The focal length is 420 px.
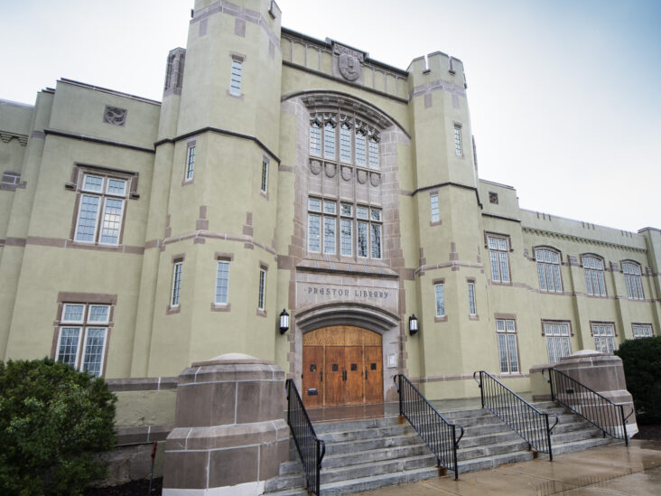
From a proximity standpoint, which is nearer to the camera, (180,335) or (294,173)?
(180,335)

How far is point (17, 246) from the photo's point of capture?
39.1 feet

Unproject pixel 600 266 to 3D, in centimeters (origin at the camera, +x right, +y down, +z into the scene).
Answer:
(1510, 106, 2259)

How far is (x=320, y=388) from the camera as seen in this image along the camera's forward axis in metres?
13.3

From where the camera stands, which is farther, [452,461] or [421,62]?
[421,62]

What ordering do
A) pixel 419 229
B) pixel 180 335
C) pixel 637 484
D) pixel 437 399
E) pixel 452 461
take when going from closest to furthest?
1. pixel 637 484
2. pixel 452 461
3. pixel 180 335
4. pixel 437 399
5. pixel 419 229

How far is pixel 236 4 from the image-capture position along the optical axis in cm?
1392

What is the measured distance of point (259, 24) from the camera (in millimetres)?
14108

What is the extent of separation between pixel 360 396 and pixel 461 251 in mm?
6232

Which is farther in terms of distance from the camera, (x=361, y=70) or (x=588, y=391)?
(x=361, y=70)

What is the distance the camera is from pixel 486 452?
8909mm

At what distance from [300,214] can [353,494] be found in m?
9.32

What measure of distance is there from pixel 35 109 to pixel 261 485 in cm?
1256

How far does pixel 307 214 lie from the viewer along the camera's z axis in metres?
14.8

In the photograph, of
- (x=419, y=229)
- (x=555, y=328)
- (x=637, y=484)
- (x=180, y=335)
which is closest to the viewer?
(x=637, y=484)

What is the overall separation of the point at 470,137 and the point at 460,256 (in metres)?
5.23

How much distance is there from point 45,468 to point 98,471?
76cm

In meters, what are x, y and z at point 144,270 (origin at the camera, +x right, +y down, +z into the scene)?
(-5.27, 0.66, 12.30)

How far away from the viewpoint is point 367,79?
56.4 feet

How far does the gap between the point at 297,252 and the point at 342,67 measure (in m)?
7.77

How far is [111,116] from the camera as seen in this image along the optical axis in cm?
1356

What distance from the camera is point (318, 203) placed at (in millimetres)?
15154

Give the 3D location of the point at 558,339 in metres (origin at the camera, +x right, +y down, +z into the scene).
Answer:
(11.48, 4.58, 20.28)
